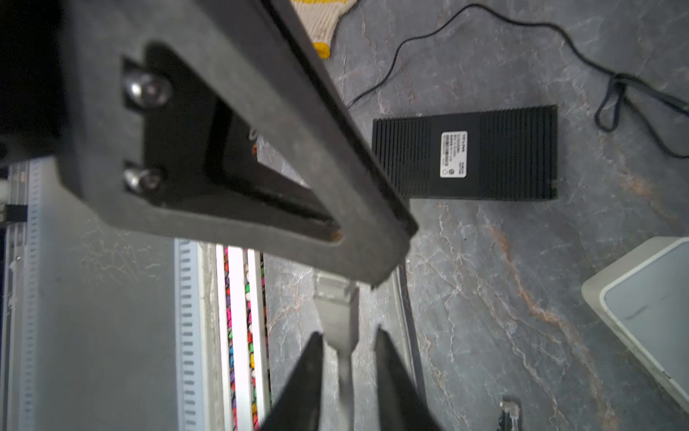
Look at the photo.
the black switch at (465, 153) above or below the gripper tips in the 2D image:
Above.
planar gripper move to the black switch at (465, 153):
Right by 9.8 cm / up by 3.5 cm.
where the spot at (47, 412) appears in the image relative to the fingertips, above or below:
Below.
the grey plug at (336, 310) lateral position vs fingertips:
Left by 0.3 cm.
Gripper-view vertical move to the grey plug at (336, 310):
Up.
